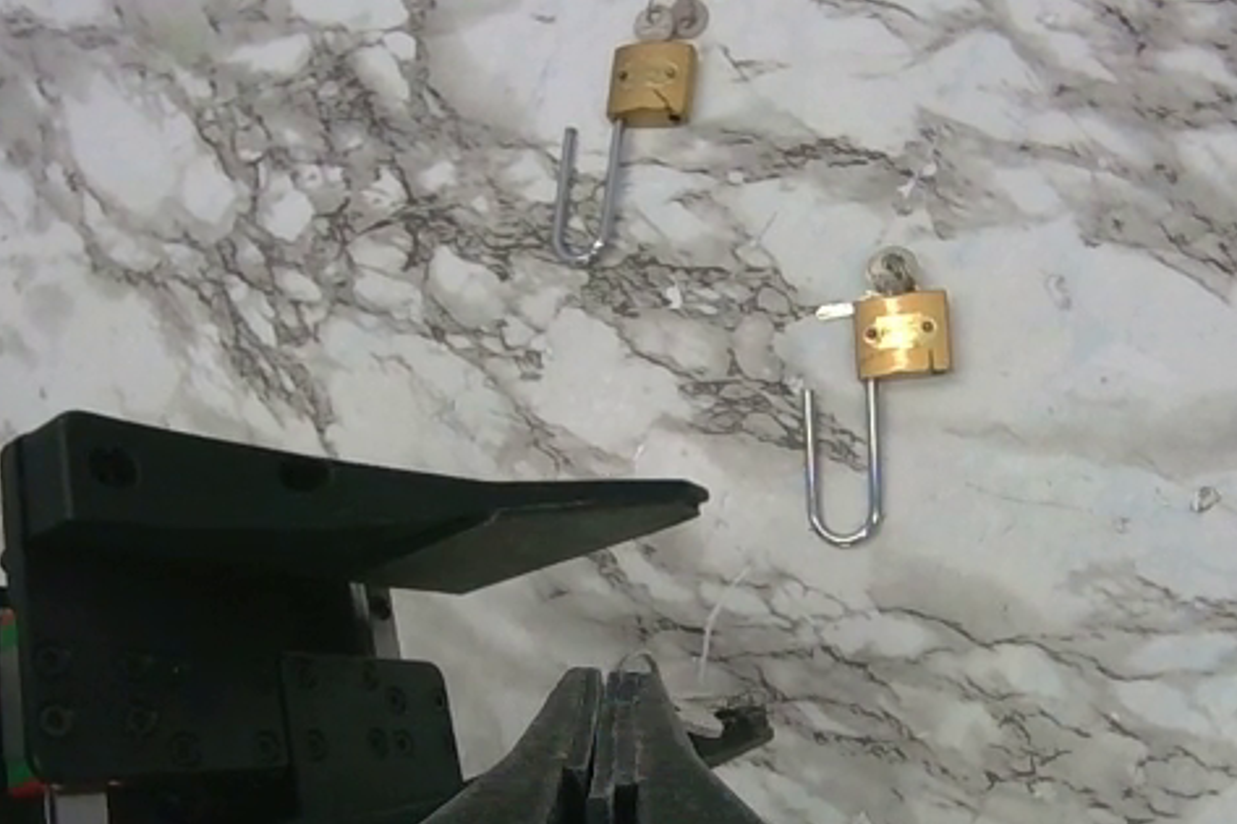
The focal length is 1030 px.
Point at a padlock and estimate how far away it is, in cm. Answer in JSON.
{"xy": [655, 74], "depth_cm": 36.3}
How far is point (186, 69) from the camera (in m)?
0.442
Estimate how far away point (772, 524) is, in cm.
34.6
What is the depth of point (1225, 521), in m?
0.306
